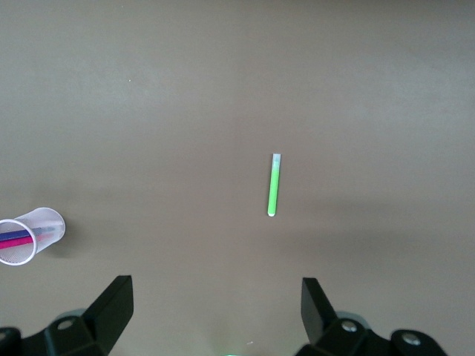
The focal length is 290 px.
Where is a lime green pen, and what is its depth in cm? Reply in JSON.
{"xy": [276, 157], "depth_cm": 58.3}
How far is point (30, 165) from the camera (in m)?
0.594
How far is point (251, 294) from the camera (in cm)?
64.3
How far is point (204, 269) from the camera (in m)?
0.634
